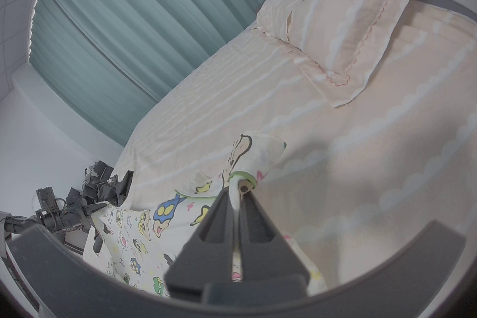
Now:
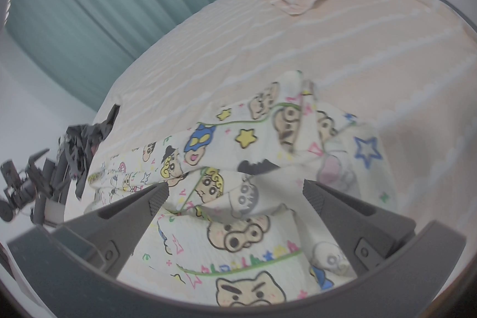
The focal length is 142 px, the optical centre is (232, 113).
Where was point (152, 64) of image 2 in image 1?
[164, 126]
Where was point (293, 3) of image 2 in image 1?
[331, 70]
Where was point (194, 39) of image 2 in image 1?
[202, 109]
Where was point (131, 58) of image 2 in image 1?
[152, 100]
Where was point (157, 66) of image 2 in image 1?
[166, 136]
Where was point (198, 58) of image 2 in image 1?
[201, 157]
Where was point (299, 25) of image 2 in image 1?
[348, 139]
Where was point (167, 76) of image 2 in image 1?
[171, 164]
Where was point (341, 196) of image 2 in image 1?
on the gripper
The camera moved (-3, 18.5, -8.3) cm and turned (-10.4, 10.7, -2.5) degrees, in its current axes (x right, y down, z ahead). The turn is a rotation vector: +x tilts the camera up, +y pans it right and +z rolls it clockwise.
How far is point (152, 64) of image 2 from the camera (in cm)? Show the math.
Match in image 1: (164, 126)
Lens distortion: too large to triangulate
Depth by eye ≈ 64.0 cm
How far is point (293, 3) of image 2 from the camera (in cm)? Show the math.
Match in image 1: (331, 70)
Lens distortion: too large to triangulate
Depth by eye ≈ 29.2 cm
